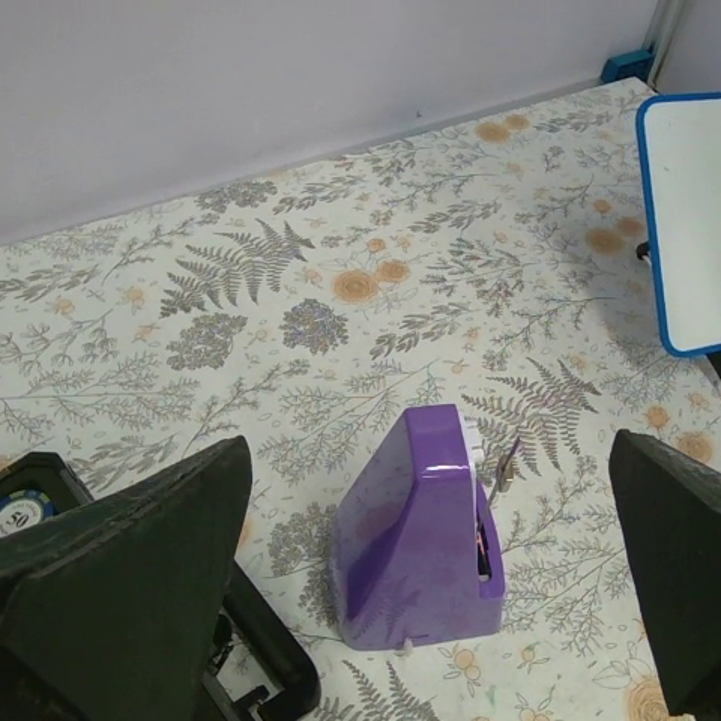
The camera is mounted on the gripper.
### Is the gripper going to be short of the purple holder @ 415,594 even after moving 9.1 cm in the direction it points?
no

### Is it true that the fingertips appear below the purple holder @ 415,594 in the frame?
no

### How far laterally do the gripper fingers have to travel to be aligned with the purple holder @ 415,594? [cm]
left by 1.1

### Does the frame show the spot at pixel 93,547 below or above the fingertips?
below

